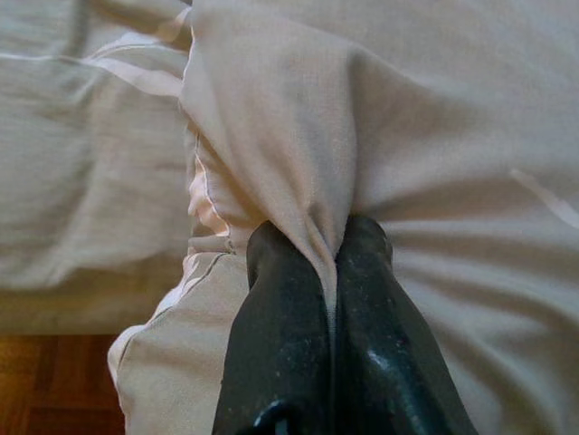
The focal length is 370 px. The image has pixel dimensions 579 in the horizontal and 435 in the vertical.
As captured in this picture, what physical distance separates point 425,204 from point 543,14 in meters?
0.083

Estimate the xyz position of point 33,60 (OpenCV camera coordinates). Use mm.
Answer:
(-169, -102, 240)

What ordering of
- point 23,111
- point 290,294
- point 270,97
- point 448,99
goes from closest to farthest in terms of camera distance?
point 290,294, point 270,97, point 448,99, point 23,111

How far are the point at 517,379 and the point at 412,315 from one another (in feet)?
0.194

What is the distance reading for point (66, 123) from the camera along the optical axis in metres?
0.238

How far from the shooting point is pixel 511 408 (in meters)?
0.096

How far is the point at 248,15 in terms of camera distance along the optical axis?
11.1cm

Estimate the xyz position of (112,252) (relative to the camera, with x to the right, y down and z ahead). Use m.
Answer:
(-0.115, 0.022, 0.234)

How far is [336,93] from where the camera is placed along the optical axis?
92mm

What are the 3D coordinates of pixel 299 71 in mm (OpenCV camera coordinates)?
(2, -37, 94)

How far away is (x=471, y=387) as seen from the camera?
9.5cm

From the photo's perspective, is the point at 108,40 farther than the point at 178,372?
Yes

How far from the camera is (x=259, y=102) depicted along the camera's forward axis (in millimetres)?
93

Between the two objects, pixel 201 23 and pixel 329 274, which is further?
pixel 201 23

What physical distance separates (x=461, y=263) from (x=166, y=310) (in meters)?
0.104

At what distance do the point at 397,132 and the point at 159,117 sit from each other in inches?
7.37

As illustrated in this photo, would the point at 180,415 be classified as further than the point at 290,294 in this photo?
Yes

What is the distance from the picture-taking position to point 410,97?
0.353 feet

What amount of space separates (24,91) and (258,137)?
0.751 ft

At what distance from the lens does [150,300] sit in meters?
0.250

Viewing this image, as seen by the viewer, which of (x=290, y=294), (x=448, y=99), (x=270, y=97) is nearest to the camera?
(x=290, y=294)

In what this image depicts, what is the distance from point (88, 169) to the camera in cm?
23.6

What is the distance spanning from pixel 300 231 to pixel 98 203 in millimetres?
204
